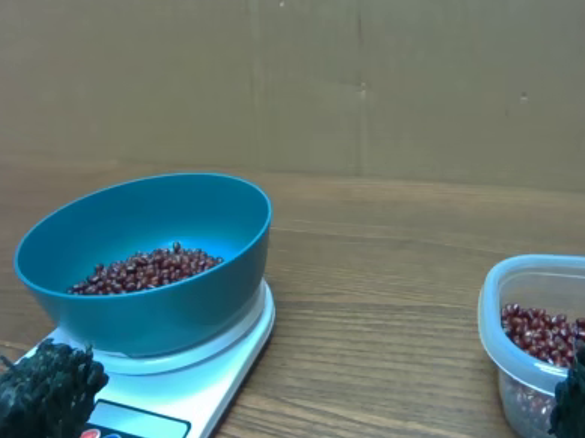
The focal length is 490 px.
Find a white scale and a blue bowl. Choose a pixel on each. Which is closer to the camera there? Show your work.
White scale: at (164, 398), depth ~ 29.7 cm
Blue bowl: at (202, 209), depth ~ 40.8 cm
Comparison: 29.7 < 40.8
Answer: white scale
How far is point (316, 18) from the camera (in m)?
0.588
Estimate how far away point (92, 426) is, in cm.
28.4
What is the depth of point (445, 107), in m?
0.589
